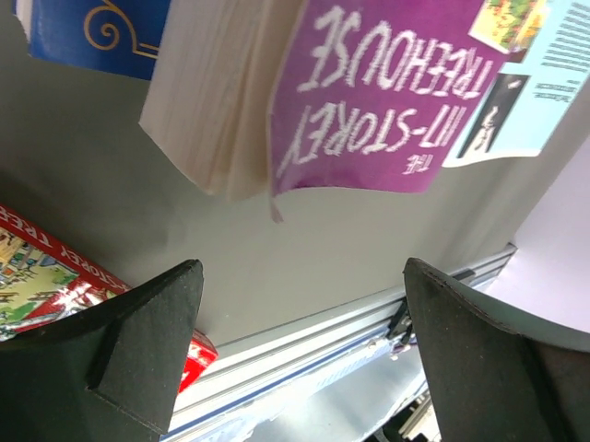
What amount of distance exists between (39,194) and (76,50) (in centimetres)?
6.0

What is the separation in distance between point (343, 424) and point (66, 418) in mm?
657

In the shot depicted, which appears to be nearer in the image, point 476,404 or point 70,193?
point 476,404

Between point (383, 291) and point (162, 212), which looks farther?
point (383, 291)

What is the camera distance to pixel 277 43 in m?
0.07

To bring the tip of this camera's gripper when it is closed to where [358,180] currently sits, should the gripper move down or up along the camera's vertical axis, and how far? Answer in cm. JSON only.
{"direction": "up", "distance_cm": 3.3}

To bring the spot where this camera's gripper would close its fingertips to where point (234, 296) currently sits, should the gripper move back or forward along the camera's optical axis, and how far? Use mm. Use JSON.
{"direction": "forward", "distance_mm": 60}

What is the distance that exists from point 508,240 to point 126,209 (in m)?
0.64

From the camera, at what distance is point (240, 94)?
74 millimetres

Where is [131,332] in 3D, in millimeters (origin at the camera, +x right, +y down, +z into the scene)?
(-42, 28, 89)

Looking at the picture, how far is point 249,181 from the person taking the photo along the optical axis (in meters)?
0.09

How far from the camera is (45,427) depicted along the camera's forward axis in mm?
65

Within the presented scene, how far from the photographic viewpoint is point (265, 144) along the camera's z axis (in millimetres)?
83

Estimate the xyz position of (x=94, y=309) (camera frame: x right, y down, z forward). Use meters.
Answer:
(-0.053, 0.023, 0.091)

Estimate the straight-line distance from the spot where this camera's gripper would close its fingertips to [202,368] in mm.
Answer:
97

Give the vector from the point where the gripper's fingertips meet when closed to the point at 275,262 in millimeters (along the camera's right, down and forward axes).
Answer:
(-16, 6, 66)

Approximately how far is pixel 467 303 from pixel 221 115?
77mm

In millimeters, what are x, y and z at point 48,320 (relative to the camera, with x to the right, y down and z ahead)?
(-85, 34, 121)

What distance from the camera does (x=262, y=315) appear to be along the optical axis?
242mm

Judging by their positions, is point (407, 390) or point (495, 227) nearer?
point (495, 227)

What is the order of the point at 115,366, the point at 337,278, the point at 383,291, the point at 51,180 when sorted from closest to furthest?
1. the point at 115,366
2. the point at 51,180
3. the point at 337,278
4. the point at 383,291

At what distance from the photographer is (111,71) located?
0.08 meters

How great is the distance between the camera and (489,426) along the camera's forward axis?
0.08m

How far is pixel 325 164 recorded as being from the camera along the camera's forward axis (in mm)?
104

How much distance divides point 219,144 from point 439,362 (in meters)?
0.09

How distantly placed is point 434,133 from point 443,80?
0.02 metres

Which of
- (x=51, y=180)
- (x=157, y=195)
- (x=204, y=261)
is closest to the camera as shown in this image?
(x=51, y=180)
